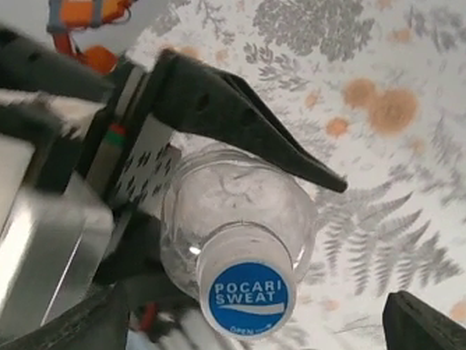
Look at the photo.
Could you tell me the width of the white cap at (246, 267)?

about 2.8 cm

